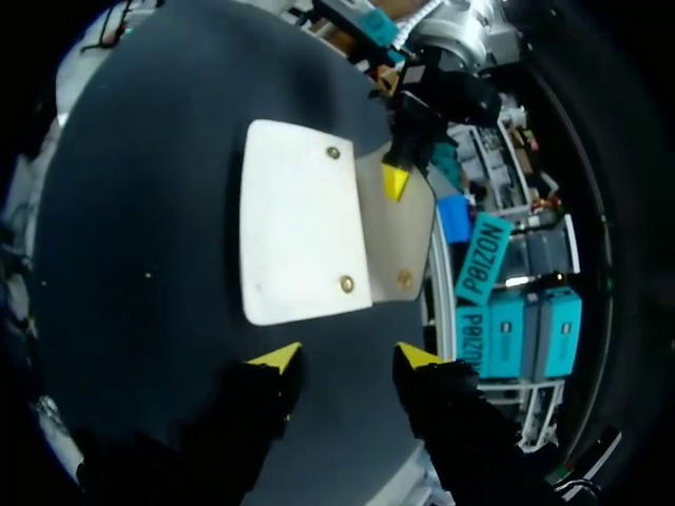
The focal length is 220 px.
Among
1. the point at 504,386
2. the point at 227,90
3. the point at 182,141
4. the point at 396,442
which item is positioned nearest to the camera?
the point at 182,141

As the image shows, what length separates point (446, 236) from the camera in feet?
2.797

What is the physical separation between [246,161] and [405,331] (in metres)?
0.442

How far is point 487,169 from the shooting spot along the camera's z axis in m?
2.080

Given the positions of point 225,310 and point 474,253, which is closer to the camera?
point 225,310

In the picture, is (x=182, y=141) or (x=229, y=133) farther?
(x=229, y=133)

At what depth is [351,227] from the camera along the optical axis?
23.7 cm

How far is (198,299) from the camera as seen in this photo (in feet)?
0.577

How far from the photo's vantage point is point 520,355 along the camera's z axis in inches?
26.73

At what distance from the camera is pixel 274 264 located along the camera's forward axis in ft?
0.606

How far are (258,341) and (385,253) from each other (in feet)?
0.562

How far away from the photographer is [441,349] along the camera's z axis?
0.861 m

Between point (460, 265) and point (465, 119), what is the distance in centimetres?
84.7

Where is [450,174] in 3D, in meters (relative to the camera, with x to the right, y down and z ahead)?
(1.019, -0.877, 1.949)

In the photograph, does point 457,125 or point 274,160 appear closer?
point 274,160

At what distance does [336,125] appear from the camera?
381 millimetres

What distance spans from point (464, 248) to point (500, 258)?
20.1 centimetres

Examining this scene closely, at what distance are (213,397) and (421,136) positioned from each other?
1.145 ft

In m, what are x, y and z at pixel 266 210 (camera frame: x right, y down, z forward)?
(-0.073, -0.046, 0.185)

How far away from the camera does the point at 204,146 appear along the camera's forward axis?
188 mm

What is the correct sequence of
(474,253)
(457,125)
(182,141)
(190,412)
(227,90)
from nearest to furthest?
(190,412) → (182,141) → (227,90) → (474,253) → (457,125)

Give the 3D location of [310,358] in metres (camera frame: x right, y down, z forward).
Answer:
(-0.049, 0.124, 0.266)

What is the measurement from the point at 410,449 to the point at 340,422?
37.0 cm
